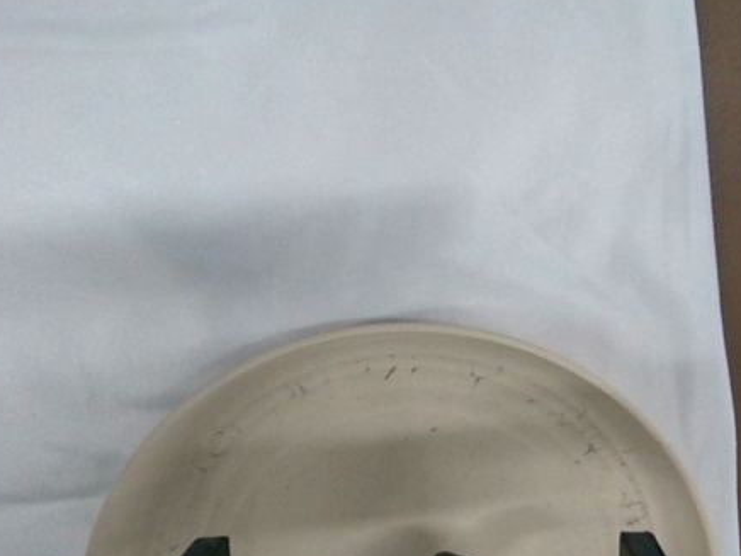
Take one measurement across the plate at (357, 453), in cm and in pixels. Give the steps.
Physical span ~ 22.5 cm
Opposite edges: (99, 517), (701, 517)
Apparent span = 701 - 99 = 602 px
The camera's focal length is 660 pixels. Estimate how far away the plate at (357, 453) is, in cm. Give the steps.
Depth = focal length * physical span / apparent span = 660 * 22.5 / 602 = 24.7 cm
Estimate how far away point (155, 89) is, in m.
0.220
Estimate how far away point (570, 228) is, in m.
0.238
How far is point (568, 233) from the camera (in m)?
0.238
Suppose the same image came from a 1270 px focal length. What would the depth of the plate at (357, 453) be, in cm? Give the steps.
Depth = focal length * physical span / apparent span = 1270 * 22.5 / 602 = 47.5 cm
